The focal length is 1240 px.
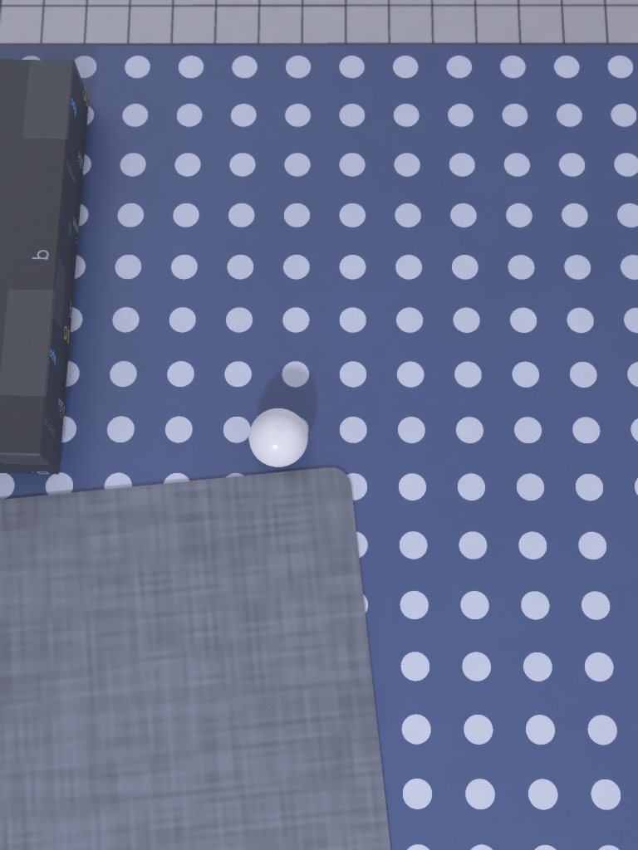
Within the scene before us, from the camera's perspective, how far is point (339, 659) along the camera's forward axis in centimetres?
51.5

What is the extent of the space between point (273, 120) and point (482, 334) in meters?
0.142

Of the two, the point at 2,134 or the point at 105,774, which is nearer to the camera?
the point at 105,774

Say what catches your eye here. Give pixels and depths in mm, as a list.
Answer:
- ball [278, 437]: 516 mm

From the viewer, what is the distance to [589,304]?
556mm

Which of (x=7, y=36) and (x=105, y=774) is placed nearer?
(x=105, y=774)

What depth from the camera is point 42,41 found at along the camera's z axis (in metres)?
1.328

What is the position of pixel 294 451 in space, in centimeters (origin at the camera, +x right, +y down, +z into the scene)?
(-1.0, 1.1, 52.0)

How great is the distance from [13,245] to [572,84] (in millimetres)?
270

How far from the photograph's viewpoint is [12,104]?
0.544m

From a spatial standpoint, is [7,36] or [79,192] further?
[7,36]

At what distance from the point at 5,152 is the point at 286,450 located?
0.587 feet

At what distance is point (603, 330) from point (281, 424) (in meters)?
0.153

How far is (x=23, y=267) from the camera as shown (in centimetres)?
52.4

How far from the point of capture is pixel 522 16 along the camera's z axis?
1.332m

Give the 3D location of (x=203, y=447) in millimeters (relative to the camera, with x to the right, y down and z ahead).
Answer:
(-51, 10, 540)

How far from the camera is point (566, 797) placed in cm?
50.2

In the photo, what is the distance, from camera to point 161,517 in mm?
531
